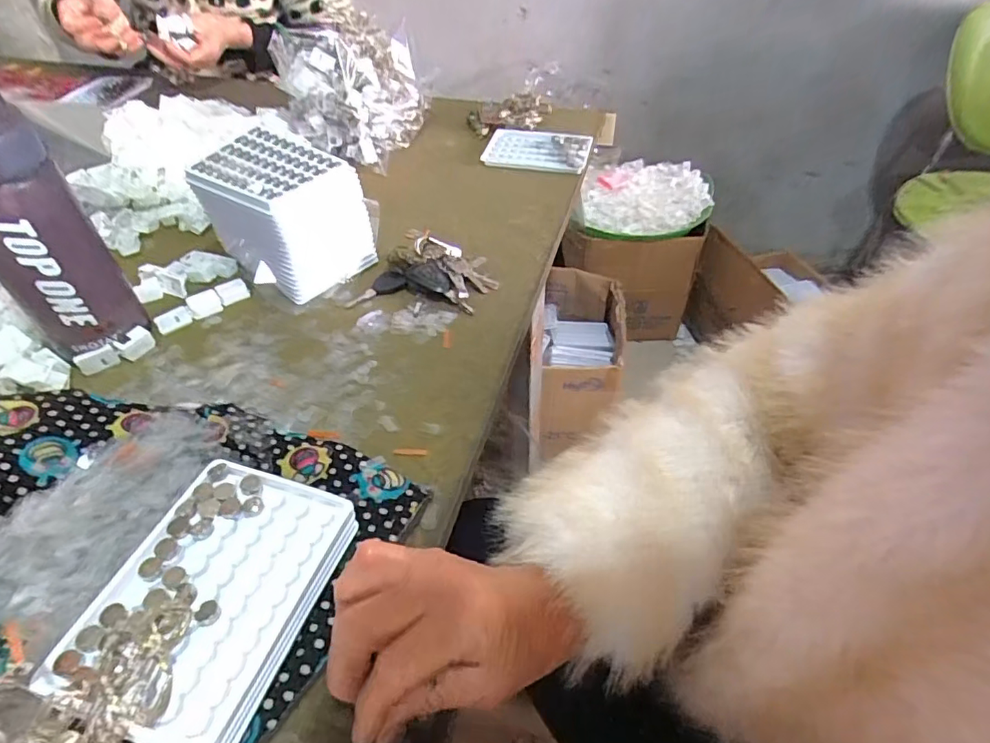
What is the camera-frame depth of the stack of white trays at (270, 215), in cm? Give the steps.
Opposite edges: (247, 130), (335, 287)
Physical size across the line of sight: about 16.6 cm
Size in pixels = sqrt((335 - 247)^2 + (287 - 130)^2) = 180 px
Focal length: about 550 px
Depth = focal length * physical size / size in pixels = 550 * 16.6 / 180 = 50.7 cm
